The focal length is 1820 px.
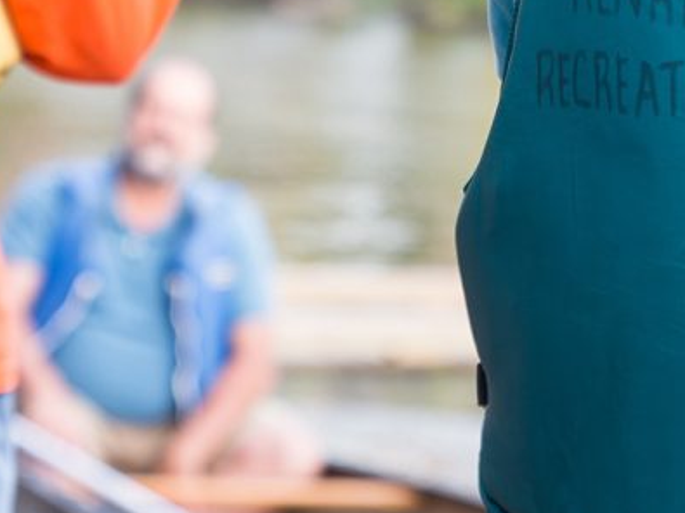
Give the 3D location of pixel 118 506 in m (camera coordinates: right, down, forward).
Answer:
(-0.57, 0.64, 4.74)

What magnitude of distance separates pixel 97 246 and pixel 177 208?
0.24 m

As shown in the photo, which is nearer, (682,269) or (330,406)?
(682,269)

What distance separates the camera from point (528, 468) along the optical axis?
1290mm

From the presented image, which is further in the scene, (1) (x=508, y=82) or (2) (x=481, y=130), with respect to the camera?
(2) (x=481, y=130)

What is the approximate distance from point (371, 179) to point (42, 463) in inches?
484

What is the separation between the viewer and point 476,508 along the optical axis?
4794 millimetres

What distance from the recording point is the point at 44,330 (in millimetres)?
5075

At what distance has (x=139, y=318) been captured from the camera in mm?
5033

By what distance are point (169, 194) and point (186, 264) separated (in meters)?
0.22

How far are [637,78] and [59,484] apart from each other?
380cm

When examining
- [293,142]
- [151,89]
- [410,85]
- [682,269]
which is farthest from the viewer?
[410,85]

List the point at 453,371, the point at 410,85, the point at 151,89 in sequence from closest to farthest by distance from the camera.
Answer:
the point at 151,89 < the point at 453,371 < the point at 410,85

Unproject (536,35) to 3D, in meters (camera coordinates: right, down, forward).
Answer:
(0.13, -0.15, 1.25)

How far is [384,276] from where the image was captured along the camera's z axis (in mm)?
9022

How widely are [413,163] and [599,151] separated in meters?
16.5

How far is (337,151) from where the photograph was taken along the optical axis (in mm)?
18444

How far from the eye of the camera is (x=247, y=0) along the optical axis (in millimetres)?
35823

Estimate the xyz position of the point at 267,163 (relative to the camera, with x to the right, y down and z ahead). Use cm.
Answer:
(-72, -90, 1768)

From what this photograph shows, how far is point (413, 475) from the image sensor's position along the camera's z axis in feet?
16.2

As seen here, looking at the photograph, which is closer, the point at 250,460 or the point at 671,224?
the point at 671,224

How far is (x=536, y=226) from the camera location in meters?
1.24

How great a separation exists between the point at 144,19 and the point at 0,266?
0.84 ft
